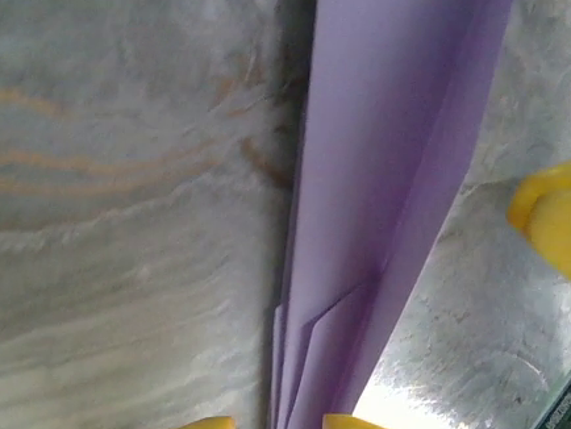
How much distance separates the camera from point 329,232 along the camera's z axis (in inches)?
4.82

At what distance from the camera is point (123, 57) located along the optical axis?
0.077 metres

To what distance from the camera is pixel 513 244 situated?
0.216 metres

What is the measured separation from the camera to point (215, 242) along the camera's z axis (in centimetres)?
9.8

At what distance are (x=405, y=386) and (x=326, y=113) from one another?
0.109 metres

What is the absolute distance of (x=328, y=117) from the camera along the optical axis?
0.112 meters

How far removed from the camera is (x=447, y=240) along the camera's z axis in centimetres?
17.0

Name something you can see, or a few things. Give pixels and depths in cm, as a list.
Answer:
- paper plane (395, 130): 13.2 cm

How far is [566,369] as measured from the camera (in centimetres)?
36.5

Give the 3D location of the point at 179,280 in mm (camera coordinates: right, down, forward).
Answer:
(-20, 12, 94)

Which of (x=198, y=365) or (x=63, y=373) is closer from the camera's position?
(x=63, y=373)

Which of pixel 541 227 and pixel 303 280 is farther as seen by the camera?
pixel 541 227

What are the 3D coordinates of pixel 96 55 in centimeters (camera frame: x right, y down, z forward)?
(-2.7, -2.2, 7.4)

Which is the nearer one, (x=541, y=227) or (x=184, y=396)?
(x=184, y=396)

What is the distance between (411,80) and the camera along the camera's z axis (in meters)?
0.132

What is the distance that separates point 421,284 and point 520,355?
5.53 inches

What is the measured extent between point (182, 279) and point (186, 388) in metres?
0.024

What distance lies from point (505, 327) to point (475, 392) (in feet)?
0.109
